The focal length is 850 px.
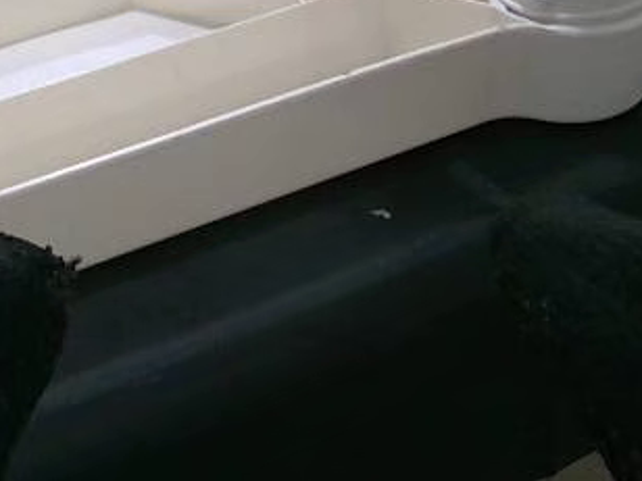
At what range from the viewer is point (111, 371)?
21.9 centimetres

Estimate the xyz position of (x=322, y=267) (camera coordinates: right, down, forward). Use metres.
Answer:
(0.000, 0.007, 0.238)

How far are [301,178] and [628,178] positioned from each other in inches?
3.78

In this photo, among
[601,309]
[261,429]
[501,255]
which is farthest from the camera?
[261,429]

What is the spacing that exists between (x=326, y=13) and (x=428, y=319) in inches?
4.24

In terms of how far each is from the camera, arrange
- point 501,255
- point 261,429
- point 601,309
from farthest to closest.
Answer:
1. point 261,429
2. point 501,255
3. point 601,309

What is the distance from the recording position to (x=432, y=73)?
0.255 m

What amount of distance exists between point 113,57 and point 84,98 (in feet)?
0.279

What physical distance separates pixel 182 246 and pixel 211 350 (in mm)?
37

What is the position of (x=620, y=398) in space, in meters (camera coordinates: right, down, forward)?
(0.027, 0.014, 0.082)

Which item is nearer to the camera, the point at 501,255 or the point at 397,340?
the point at 501,255

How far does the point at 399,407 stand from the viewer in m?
0.249

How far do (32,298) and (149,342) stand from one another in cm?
13.5

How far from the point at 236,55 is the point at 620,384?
0.689 ft

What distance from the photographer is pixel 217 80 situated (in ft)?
0.885

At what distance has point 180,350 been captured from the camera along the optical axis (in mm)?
222

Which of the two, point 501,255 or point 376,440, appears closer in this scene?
point 501,255

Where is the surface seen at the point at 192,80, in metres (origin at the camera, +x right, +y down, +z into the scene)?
(-0.041, -0.052, 0.267)

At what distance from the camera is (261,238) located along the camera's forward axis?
9.73 inches

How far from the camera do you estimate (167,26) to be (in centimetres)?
34.6

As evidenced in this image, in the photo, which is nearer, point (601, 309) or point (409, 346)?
point (601, 309)

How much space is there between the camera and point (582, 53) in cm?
25.3

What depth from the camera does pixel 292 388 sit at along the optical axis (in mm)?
229
